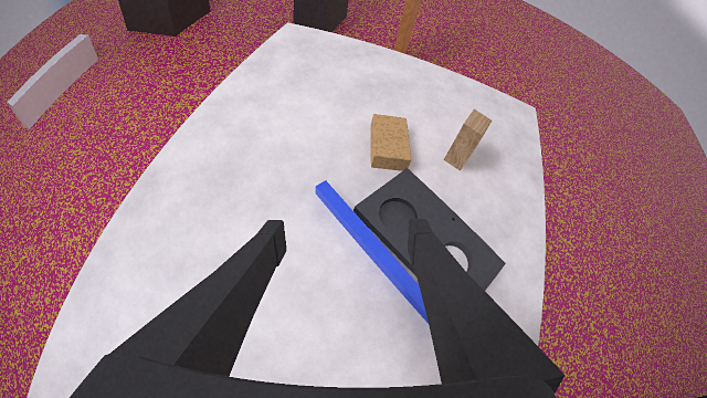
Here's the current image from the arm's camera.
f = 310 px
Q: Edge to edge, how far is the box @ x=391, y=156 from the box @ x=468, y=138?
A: approximately 5.3 centimeters
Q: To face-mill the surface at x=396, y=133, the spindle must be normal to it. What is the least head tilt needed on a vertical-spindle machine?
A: approximately 0°
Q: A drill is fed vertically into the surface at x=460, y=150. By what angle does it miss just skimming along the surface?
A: approximately 0°
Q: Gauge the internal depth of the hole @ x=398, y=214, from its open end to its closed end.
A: approximately 0.8 centimeters
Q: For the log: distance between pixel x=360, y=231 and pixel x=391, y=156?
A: approximately 10.1 centimeters
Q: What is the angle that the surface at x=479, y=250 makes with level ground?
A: approximately 0°
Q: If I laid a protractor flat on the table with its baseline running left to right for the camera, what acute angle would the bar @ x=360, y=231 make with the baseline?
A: approximately 50°
